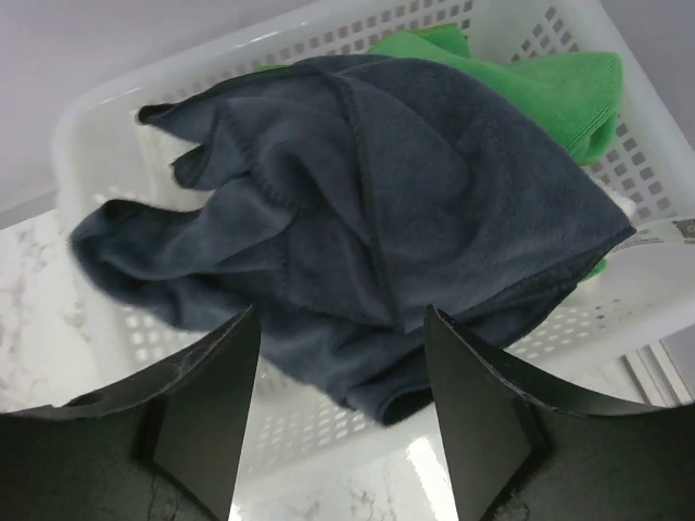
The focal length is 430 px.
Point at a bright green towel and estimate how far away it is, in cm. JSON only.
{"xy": [568, 91], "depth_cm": 23.8}
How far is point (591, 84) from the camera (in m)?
0.24
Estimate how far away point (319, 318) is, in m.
0.25
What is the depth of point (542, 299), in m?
0.23
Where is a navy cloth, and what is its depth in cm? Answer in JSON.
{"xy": [384, 189], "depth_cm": 20.6}
